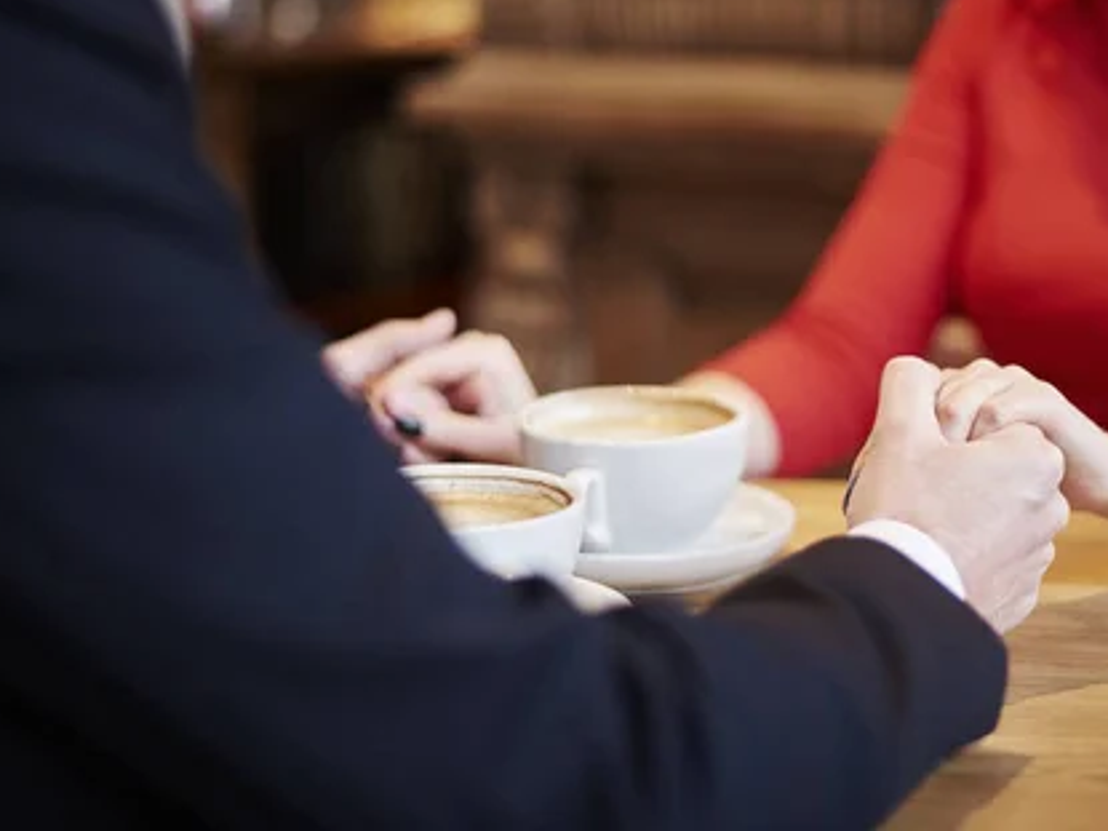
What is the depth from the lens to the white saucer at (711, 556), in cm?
110.4
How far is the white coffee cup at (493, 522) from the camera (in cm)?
102.1
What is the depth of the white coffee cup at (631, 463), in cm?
110.9
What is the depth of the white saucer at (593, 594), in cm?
95.2
